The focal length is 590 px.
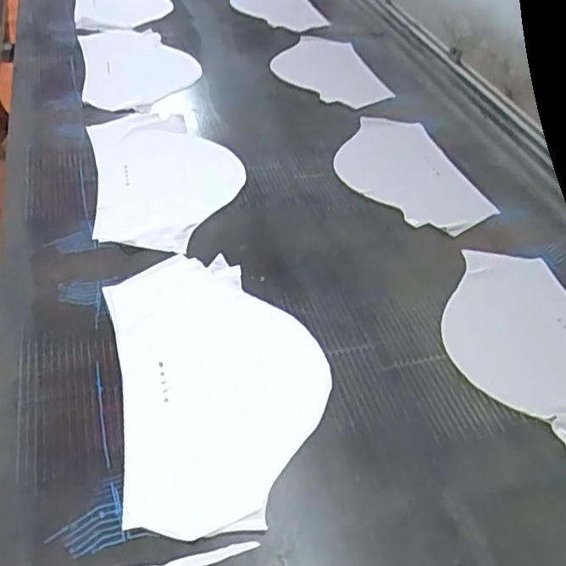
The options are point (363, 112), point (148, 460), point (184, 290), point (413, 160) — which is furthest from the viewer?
point (363, 112)

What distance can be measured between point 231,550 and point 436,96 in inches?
55.85

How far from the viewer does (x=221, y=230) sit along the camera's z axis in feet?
3.578

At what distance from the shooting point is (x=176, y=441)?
32.21 inches

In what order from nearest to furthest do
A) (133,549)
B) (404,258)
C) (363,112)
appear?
(133,549)
(404,258)
(363,112)

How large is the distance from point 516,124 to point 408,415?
1.137 m

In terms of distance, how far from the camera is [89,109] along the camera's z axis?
54.30 inches

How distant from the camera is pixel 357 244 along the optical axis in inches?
42.58

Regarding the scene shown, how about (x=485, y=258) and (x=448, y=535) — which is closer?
(x=448, y=535)

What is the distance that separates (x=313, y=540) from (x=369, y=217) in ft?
2.218

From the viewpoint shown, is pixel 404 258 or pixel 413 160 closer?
pixel 404 258

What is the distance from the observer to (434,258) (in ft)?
3.608

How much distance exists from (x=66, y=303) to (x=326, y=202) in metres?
0.561

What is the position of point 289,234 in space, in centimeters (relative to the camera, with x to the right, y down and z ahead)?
(1.2, -9.1, 110.2)

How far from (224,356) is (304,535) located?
0.302m

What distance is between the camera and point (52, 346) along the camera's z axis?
83.3cm

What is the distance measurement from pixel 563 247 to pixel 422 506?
2.251ft

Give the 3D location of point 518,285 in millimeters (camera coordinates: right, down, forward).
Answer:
(421, 5, 1054)

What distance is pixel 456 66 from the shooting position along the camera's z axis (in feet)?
5.998

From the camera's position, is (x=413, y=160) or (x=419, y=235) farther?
(x=413, y=160)

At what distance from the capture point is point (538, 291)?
1.052 m

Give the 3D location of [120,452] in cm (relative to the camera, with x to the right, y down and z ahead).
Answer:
(-20.1, 21.0, 73.1)

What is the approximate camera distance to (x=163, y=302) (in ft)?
3.095
